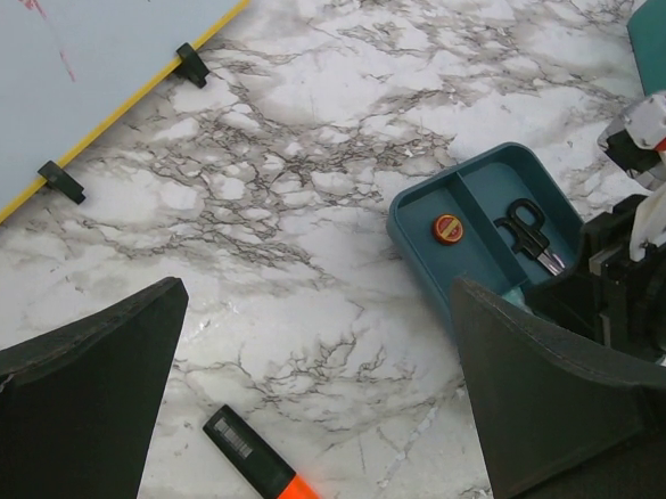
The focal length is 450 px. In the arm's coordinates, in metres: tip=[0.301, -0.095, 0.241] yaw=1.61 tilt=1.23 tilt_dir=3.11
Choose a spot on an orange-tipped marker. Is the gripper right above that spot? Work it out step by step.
Orange-tipped marker: at (248, 452)
Spot straight below the gripper: (277, 349)
Error right in the picture ~ -0.018 m
Error up in the picture ~ -0.073 m
Picture right, in the arm's axes = (cos(yaw), sin(yaw)) = (cos(1.61), sin(1.61)) = (-0.039, 0.999)
Picture up, in the arm's axes = (-sin(yaw), cos(yaw)) = (-0.999, -0.039)
Move = error right * picture right + error up * picture up = -0.018 * (-0.039, 0.999) + (-0.073) * (-0.999, -0.039) = (0.074, -0.015) m
Goal = tip + move = (0.301, -0.095) + (0.074, -0.015) = (0.375, -0.110) m
Length of the move = sqrt(0.074**2 + (-0.015)**2) = 0.076 m
Lined up (within 0.02 m)? 0.076 >= 0.02, so no
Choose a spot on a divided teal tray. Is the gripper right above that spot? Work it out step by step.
Divided teal tray: at (476, 190)
Spot straight below the gripper: (277, 349)
Error right in the picture ~ 0.174 m
Error up in the picture ~ 0.140 m
Picture right, in the arm's axes = (cos(yaw), sin(yaw)) = (cos(1.61), sin(1.61)) = (-0.039, 0.999)
Picture up, in the arm's axes = (-sin(yaw), cos(yaw)) = (-0.999, -0.039)
Move = error right * picture right + error up * picture up = 0.174 * (-0.039, 0.999) + 0.140 * (-0.999, -0.039) = (-0.147, 0.168) m
Goal = tip + move = (0.301, -0.095) + (-0.147, 0.168) = (0.154, 0.073) m
Length of the move = sqrt((-0.147)**2 + 0.168**2) = 0.223 m
Lined up (within 0.02 m)? 0.223 >= 0.02, so no
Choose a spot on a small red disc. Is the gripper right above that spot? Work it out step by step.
Small red disc: at (449, 231)
Spot straight below the gripper: (277, 349)
Error right in the picture ~ 0.139 m
Error up in the picture ~ 0.096 m
Picture right, in the arm's axes = (cos(yaw), sin(yaw)) = (cos(1.61), sin(1.61)) = (-0.039, 0.999)
Picture up, in the arm's axes = (-sin(yaw), cos(yaw)) = (-0.999, -0.039)
Move = error right * picture right + error up * picture up = 0.139 * (-0.039, 0.999) + 0.096 * (-0.999, -0.039) = (-0.101, 0.135) m
Goal = tip + move = (0.301, -0.095) + (-0.101, 0.135) = (0.200, 0.040) m
Length of the move = sqrt((-0.101)**2 + 0.135**2) = 0.169 m
Lined up (within 0.02 m)? 0.169 >= 0.02, so no
